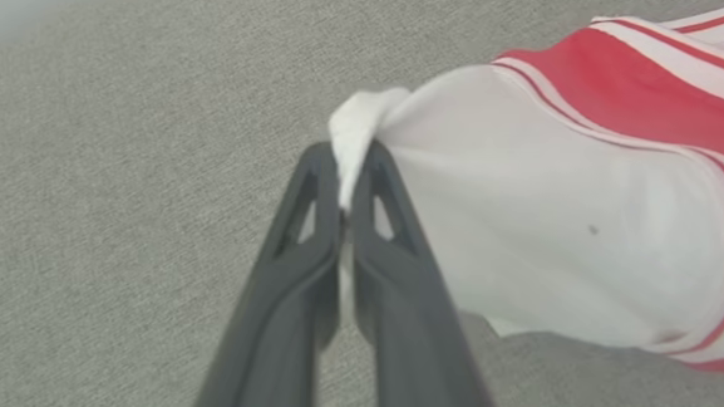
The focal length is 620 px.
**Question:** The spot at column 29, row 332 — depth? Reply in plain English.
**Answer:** Approximately 306 millimetres.

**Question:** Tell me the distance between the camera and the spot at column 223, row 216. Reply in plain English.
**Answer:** 301 millimetres or so.

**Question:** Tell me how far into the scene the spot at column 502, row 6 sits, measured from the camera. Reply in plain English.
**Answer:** 308 millimetres or so.

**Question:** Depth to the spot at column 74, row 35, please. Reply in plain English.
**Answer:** Estimated at 398 millimetres.

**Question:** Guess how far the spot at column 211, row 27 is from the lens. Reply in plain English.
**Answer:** Roughly 359 millimetres from the viewpoint.

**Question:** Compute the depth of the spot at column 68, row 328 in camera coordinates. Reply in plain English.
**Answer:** It's roughly 302 millimetres from the lens.

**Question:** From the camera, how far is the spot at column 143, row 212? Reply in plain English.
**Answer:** Around 315 millimetres.

